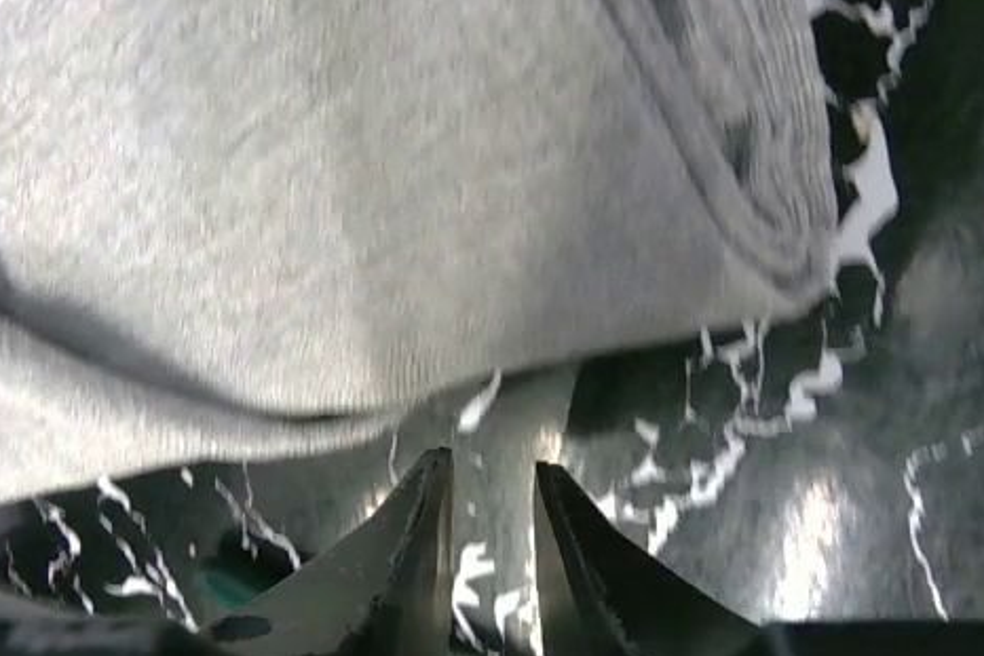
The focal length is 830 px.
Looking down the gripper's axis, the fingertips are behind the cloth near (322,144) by 1.4 cm.
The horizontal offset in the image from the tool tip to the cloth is 2.2 cm left.
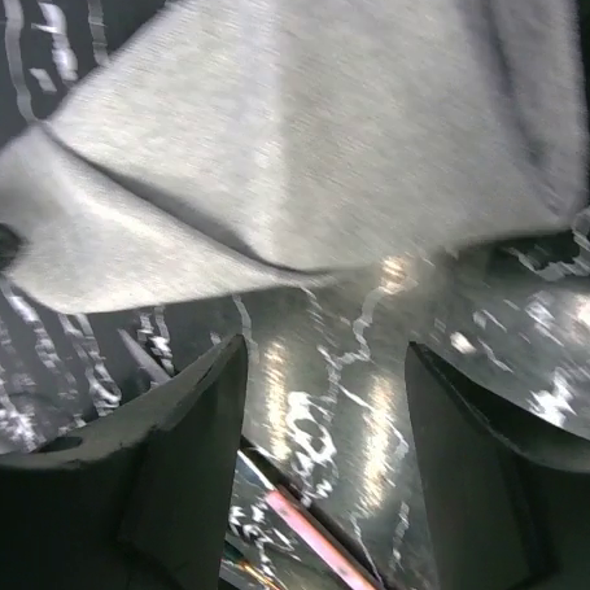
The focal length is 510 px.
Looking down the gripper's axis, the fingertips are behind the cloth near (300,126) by 5.5 cm.
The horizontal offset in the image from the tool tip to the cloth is 0.6 cm left.
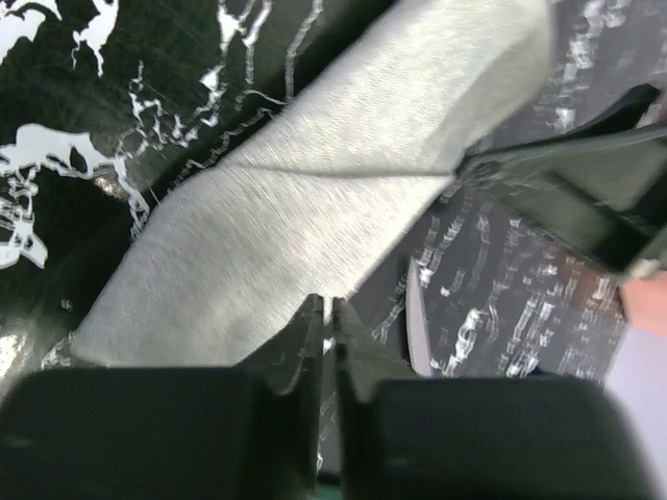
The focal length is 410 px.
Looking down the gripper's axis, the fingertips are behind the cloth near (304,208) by 3.3 cm.
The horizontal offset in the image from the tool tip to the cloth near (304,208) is 1.0 cm left.
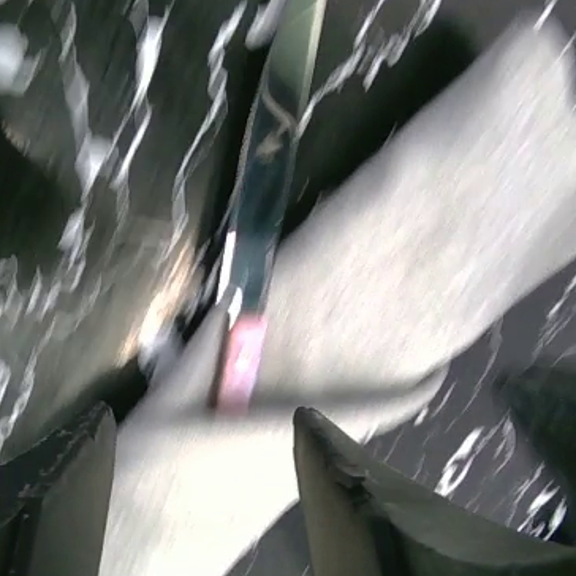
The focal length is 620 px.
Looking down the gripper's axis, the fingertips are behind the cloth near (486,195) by 9.6 cm.
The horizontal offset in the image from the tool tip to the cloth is 9.6 cm right.
